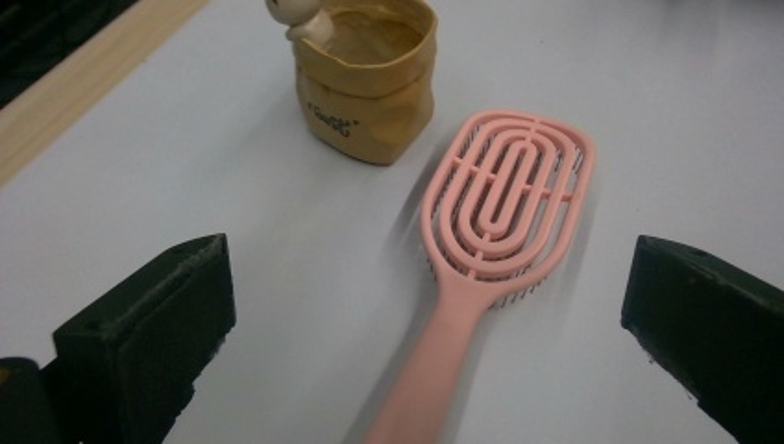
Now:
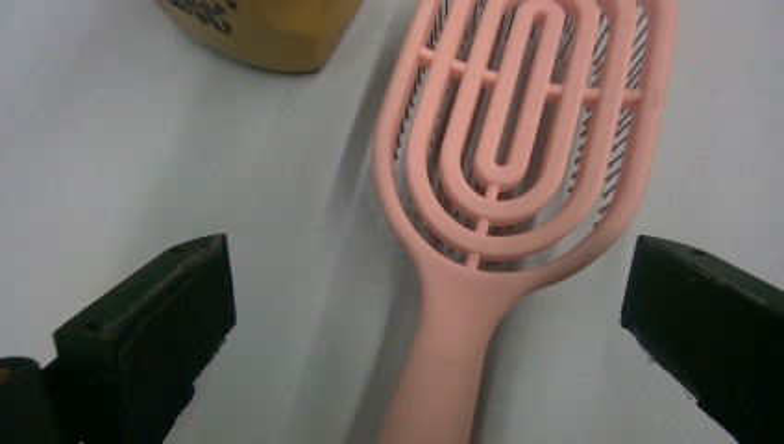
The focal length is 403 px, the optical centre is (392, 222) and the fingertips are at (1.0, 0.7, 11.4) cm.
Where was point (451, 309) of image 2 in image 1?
[455, 300]
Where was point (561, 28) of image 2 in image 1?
[534, 156]
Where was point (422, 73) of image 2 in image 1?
[453, 172]
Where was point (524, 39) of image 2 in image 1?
[513, 160]
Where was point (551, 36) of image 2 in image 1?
[528, 159]
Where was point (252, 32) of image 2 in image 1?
[359, 137]
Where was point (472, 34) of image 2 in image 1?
[484, 154]
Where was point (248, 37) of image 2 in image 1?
[356, 140]
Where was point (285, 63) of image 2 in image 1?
[373, 158]
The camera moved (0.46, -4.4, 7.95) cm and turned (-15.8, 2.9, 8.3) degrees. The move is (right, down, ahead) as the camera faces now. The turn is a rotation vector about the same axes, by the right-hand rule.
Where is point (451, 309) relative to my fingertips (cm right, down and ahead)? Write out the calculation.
In image 1: (455, 300)
Lens distortion: small
Without the rotation = (455, 300) rotated by (15.8, -2.9, -8.3) degrees = (436, 180)
Disparity in y = 180 - 309 = -129 px
Pixels from centre = 180 - 222 = -42 px
Depth = (focal length * move down - pixels from centre * move ahead) / disparity = (403 * (-4.4) - (-42) * 7.95) / (-129) = (-1773.2 - (-333.9)) / (-129) = -1439.3 / (-129) = 11.2 cm
Right of the camera = (x - centre x) * depth / focal length = (451 - 392) * 11.2 / 403 = 1.6 cm
Down from the camera = (y - centre y) * depth / focal length = (309 - 222) * 11.2 / 403 = 2.4 cm
Offset = (right, down, depth) - fingertips = (1.6, 2.4, 11.2) - (1.0, 0.7, 11.4) = (0.6, 1.7, -0.2) cm
Between the fingers? maybe
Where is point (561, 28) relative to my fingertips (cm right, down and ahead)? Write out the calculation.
In image 1: (534, 156)
Lens distortion: small
Without the rotation = (534, 156) rotated by (15.8, -2.9, -8.3) degrees = (504, 15)
Disparity in x = 504 - 561 = -57 px
Pixels from centre = 504 - 392 = 112 px
Depth = (focal length * move right - pixels from centre * move ahead) / disparity = (403 * 0.46 - 112 * 7.95) / (-57) = (185.38 - 890.4) / (-57) = -705.02 / (-57) = 12.4 cm
Right of the camera = (x - centre x) * depth / focal length = (561 - 392) * 12.4 / 403 = 5.2 cm
Down from the camera = (y - centre y) * depth / focal length = (28 - 222) * 12.4 / 403 = -6.0 cm
Offset = (right, down, depth) - fingertips = (5.2, -6.0, 12.4) - (1.0, 0.7, 11.4) = (4.2, -6.7, 1.0) cm
Between the fingers? no
